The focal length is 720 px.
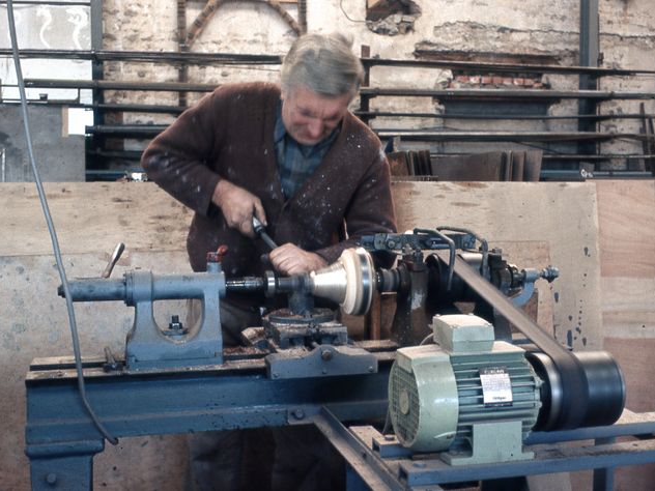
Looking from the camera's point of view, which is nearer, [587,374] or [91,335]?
[587,374]

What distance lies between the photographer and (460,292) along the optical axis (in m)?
1.31

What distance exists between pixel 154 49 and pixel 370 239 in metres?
3.67

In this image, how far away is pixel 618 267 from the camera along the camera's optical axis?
261 centimetres

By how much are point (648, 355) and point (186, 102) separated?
305 centimetres

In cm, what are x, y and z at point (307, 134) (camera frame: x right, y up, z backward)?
(-5, 27, -177)

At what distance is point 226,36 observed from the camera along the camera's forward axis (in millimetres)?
4614

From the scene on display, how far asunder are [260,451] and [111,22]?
3.30 m

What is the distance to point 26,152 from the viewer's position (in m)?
3.43

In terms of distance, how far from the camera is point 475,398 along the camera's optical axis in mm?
947

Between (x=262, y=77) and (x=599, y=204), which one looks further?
(x=262, y=77)

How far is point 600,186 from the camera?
101 inches

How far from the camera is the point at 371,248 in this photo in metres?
1.33

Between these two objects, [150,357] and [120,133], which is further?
[120,133]

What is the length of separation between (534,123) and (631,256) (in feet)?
9.10

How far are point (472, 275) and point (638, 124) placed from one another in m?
4.76

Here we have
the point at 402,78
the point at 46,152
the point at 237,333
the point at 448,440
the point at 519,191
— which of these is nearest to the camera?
the point at 448,440

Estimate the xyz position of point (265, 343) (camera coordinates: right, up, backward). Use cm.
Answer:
(-12, -19, -137)

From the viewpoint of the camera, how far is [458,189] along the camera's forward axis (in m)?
2.45

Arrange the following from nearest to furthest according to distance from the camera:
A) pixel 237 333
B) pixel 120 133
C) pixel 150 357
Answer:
1. pixel 150 357
2. pixel 237 333
3. pixel 120 133

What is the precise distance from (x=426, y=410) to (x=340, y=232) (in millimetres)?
1123

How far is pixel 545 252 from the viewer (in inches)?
99.0

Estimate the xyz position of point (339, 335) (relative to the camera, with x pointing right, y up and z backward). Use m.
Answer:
(0.02, -0.16, -1.30)
